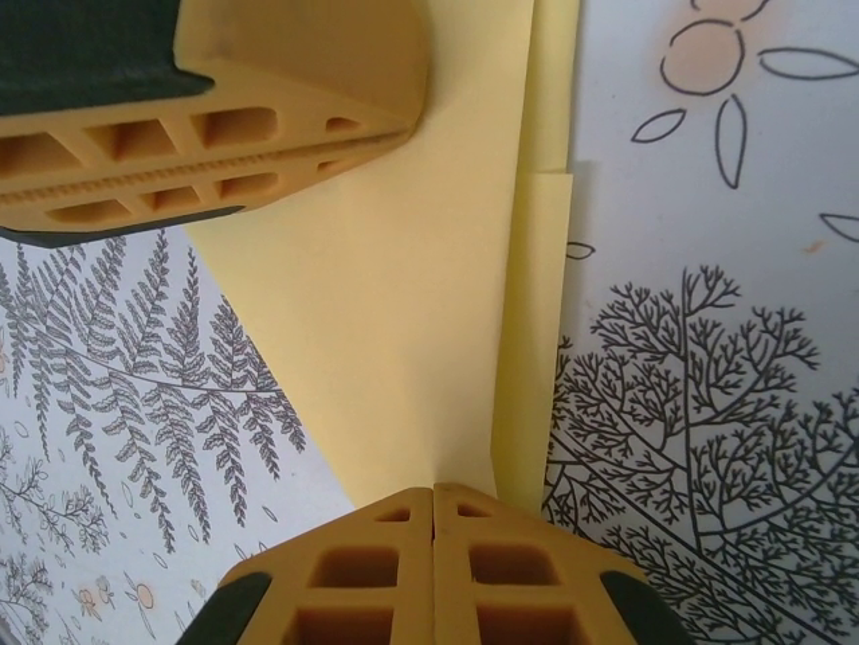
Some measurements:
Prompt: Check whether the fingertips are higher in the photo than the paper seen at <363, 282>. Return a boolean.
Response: false

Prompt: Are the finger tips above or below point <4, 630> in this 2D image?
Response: above

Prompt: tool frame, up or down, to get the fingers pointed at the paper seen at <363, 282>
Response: up

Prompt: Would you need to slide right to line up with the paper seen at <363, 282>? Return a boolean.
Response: false

